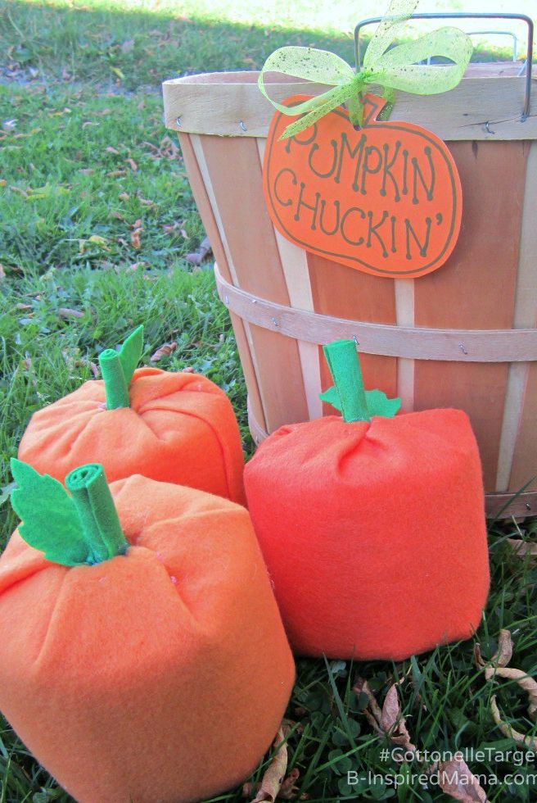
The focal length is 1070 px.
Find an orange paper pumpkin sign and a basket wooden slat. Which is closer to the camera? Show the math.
Orange paper pumpkin sign: pixel (365, 192), depth ≈ 53.7 cm
Basket wooden slat: pixel (255, 270), depth ≈ 60.3 cm
Compare the depths: 53.7 < 60.3
Answer: orange paper pumpkin sign
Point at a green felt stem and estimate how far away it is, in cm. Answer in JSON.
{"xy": [97, 512], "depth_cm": 45.5}
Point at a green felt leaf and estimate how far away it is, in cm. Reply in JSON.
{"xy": [47, 516], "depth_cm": 46.3}
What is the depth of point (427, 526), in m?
0.515
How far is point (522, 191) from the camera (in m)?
0.511
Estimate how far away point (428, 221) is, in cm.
52.8
